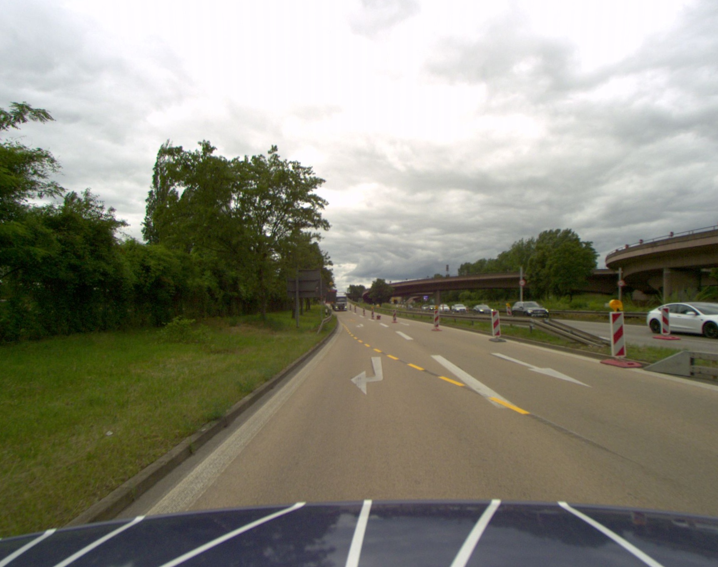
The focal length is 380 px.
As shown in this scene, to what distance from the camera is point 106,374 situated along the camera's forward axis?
8187 millimetres

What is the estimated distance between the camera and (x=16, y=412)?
5551 millimetres

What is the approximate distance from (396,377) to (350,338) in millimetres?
11075

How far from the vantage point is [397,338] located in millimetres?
19573

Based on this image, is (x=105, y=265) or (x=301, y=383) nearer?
(x=301, y=383)

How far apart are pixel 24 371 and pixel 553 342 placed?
1467 cm

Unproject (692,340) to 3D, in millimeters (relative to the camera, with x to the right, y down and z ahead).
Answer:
(13365, 2293, 14682)

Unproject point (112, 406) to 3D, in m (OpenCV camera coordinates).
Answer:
(-3.82, 1.92, 5.86)

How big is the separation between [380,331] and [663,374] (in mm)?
17556

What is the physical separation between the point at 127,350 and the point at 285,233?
43.2ft

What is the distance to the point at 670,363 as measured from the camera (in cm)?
846

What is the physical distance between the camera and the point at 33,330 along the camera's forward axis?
1123 centimetres

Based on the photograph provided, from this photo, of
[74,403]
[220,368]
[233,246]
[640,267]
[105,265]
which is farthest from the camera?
[640,267]

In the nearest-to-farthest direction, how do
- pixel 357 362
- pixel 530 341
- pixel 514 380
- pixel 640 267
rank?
1. pixel 514 380
2. pixel 357 362
3. pixel 530 341
4. pixel 640 267

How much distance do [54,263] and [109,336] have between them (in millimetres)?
3155

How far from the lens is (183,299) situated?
73.8ft

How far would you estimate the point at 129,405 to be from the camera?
5913mm

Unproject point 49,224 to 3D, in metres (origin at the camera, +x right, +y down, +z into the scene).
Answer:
(-9.08, -1.68, 11.56)

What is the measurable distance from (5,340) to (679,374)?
16.0 meters

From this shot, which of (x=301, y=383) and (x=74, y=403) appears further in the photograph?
(x=301, y=383)

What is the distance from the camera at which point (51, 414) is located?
5473 mm

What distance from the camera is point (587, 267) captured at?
228 feet

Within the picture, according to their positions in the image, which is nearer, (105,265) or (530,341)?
(105,265)
